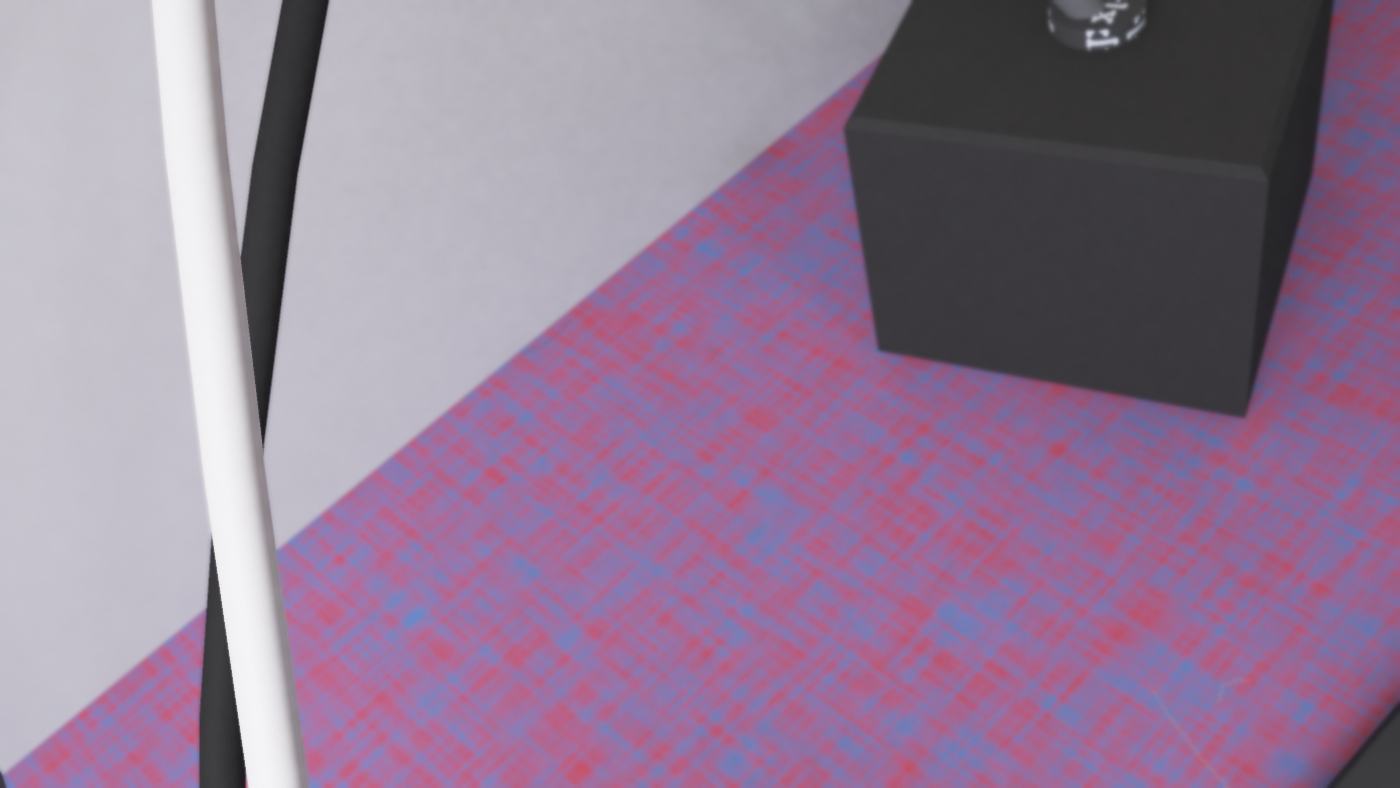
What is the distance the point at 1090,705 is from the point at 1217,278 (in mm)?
95

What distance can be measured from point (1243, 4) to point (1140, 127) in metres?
0.046

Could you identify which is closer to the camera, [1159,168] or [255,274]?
[255,274]

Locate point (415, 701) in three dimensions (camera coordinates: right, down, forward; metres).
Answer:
(-0.065, 0.070, 0.365)

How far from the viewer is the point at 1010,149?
0.338 m

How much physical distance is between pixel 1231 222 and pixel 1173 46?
0.045 metres

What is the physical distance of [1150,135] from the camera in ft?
1.083

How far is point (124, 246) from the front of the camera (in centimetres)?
33.3

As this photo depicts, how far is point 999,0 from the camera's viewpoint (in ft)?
1.212

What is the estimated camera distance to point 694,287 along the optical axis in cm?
43.8

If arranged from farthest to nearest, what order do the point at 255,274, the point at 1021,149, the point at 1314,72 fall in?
1. the point at 1314,72
2. the point at 1021,149
3. the point at 255,274

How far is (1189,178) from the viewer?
325mm

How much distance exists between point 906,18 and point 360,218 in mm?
136

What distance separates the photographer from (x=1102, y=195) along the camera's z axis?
33.8cm

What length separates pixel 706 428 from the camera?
403mm

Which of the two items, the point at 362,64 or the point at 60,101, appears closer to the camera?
the point at 60,101

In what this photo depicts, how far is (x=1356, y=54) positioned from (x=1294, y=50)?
0.127m

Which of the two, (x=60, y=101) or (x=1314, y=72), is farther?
(x=1314, y=72)

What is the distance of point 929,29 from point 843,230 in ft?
0.277

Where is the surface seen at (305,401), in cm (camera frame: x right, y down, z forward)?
(-9.6, 0.2, 38.8)

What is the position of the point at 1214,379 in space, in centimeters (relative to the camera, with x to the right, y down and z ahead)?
(11.8, -0.3, 36.6)

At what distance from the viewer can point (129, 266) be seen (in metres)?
0.336

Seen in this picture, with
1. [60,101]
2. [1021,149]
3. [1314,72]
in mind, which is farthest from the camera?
[1314,72]
